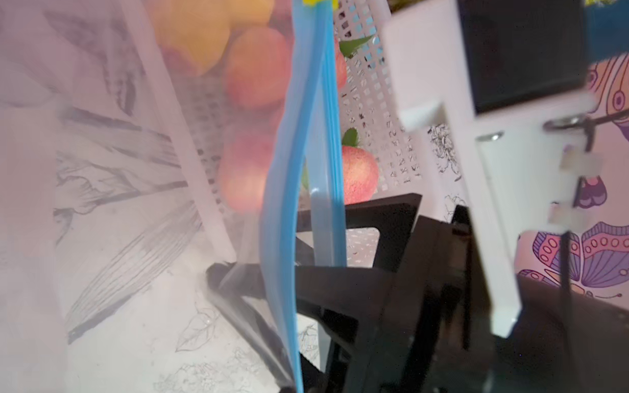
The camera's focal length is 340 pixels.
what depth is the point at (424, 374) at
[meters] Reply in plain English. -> 0.094m.
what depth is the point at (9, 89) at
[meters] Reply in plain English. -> 0.256m.
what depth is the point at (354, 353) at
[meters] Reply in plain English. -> 0.096m.
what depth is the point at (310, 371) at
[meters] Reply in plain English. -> 0.134m.
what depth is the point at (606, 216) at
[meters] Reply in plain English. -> 0.566m.
